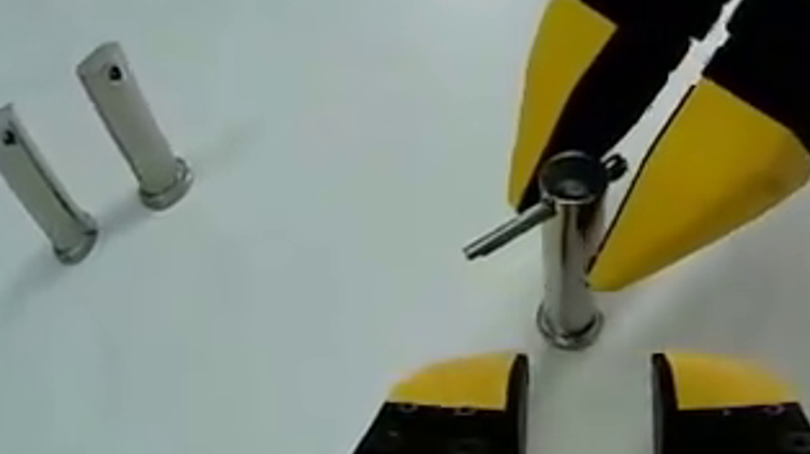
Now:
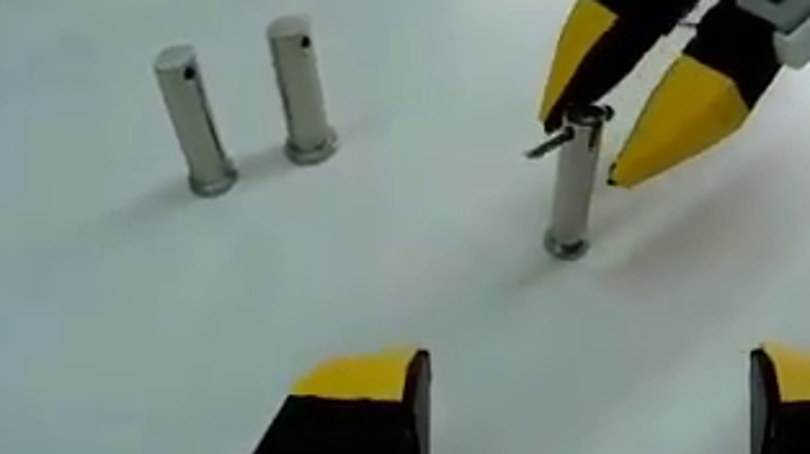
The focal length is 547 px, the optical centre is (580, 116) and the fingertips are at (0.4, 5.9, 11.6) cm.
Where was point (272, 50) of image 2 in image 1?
[85, 88]
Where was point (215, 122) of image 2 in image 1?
[56, 180]
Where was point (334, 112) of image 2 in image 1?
[178, 140]
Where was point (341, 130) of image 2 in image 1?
[193, 159]
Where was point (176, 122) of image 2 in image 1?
[17, 190]
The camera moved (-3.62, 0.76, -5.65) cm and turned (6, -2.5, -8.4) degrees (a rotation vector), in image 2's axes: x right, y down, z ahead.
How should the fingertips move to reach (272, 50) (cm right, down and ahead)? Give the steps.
Same point in image 1: (85, 88)
Lens distortion: too large to triangulate
Depth by eye ≈ 19.6 cm
Right of the camera ≈ -12.6 cm
Down from the camera ≈ -2.7 cm
From the fingertips = (right, down, depth) - fingertips = (-12.6, -2.7, 19.6) - (0.4, 5.9, 11.6) = (-13.0, -8.6, 8.0) cm
If I closed now, would that point be between the fingertips? no
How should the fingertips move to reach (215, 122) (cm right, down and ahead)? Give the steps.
Same point in image 1: (56, 180)
Lens distortion: too large to triangulate
Depth by eye ≈ 19.6 cm
Right of the camera ≈ -15.6 cm
Down from the camera ≈ 0.3 cm
From the fingertips = (right, down, depth) - fingertips = (-15.6, 0.3, 19.6) - (0.4, 5.9, 11.6) = (-16.0, -5.6, 8.0) cm
If I closed now, would that point be between the fingertips? no
